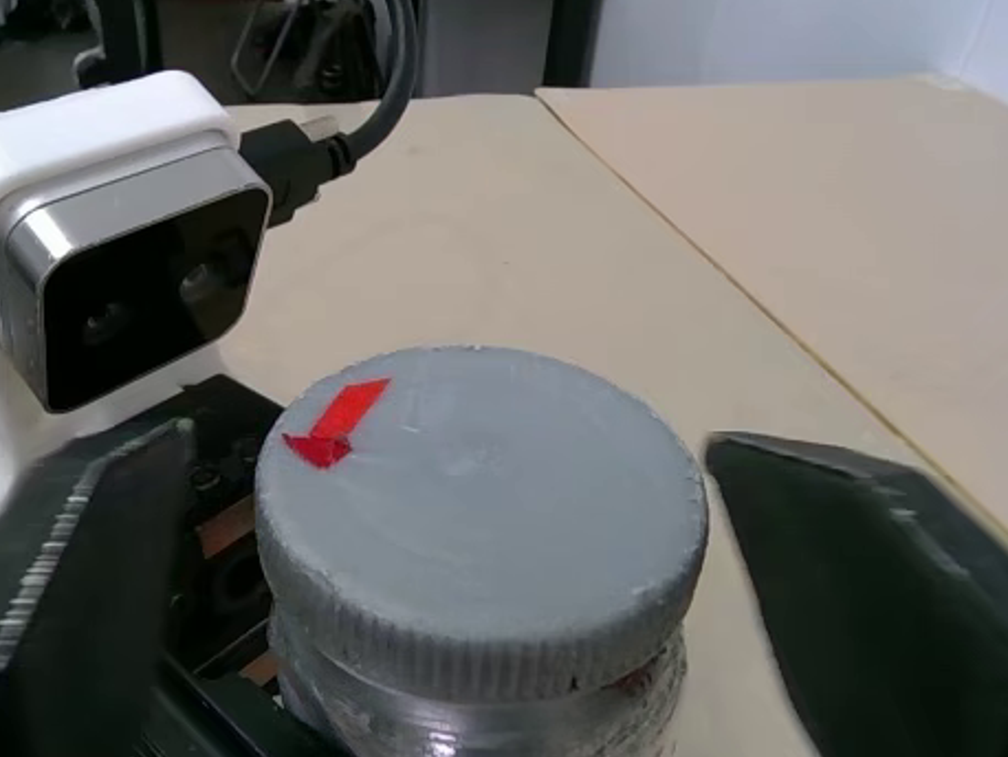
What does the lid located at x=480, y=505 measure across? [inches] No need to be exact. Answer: around 2 in
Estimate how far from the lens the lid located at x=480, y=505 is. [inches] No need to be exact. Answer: around 4 in
